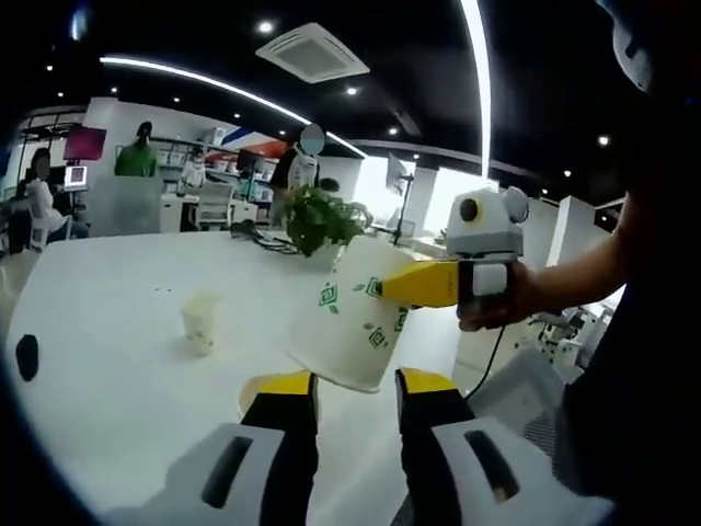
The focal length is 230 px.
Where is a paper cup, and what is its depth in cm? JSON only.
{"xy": [344, 336], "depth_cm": 12.1}
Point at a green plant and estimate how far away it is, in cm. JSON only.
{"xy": [320, 219], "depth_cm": 76.8}
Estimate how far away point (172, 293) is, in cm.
41.7
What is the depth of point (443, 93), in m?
2.627
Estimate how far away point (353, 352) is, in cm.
12.0
